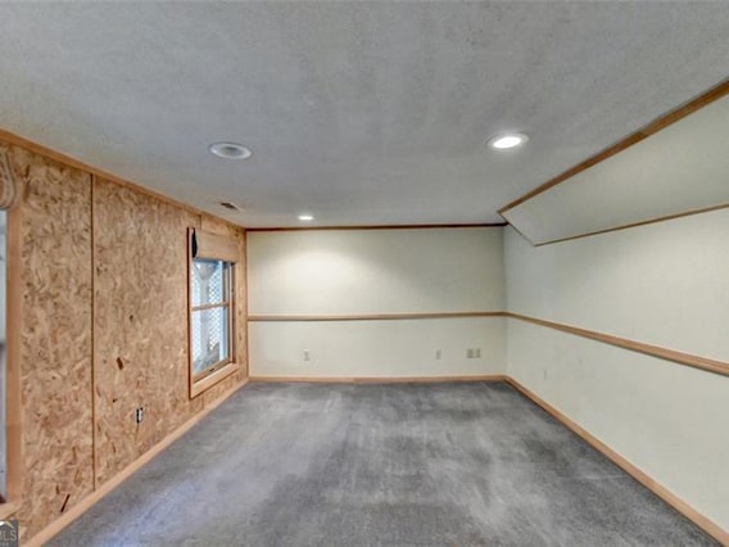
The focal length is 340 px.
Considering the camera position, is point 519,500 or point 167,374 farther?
point 167,374

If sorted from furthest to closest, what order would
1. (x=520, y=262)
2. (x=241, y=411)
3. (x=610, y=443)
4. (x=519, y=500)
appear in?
(x=520, y=262) → (x=241, y=411) → (x=610, y=443) → (x=519, y=500)

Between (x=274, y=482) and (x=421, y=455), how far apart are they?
1.16 metres

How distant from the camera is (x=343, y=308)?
4830 mm

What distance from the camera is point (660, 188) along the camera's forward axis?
2084 mm

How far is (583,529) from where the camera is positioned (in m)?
1.97

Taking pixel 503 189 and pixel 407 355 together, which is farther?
pixel 407 355

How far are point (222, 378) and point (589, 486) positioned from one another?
3.58 metres

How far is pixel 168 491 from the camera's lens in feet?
7.41

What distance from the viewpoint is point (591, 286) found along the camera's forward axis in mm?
3037

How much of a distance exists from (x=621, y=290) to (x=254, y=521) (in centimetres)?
298

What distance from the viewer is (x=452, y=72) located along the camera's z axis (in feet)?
3.97

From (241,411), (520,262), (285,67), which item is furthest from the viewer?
(520,262)

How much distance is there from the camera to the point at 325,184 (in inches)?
101

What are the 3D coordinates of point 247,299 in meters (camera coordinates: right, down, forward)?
(-1.69, 0.38, 4.83)

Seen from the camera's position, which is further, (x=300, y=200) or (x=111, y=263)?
(x=300, y=200)

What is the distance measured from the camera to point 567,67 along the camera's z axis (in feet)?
3.96

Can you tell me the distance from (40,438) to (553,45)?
293cm

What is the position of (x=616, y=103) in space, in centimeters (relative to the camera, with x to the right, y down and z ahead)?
(104, -71, 148)

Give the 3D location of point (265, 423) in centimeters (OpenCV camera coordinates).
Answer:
(-100, 149, 337)

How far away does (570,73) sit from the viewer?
4.09 feet

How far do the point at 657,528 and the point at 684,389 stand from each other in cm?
79

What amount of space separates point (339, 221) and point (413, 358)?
2.15m
